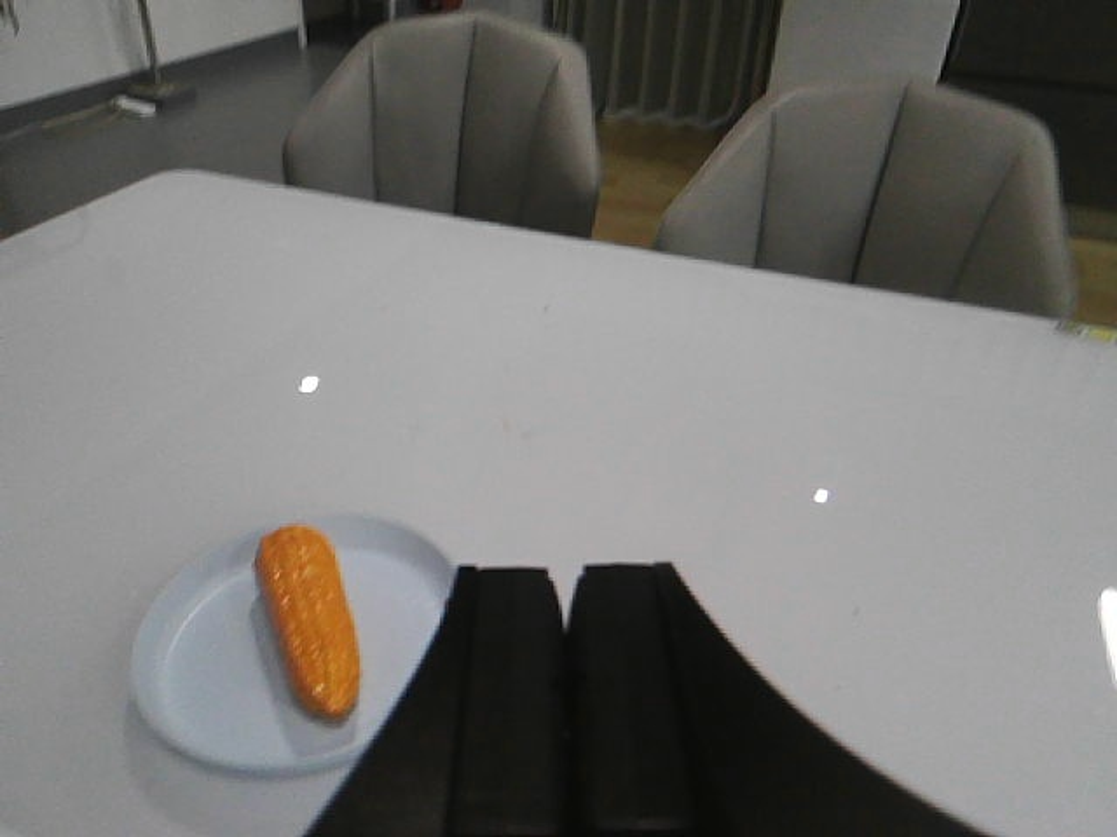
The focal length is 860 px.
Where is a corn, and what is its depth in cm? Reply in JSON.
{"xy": [297, 562], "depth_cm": 50.5}
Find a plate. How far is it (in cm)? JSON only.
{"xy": [212, 689], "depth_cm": 47.7}
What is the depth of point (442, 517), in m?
0.606
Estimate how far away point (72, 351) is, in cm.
77.6
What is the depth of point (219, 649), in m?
0.499
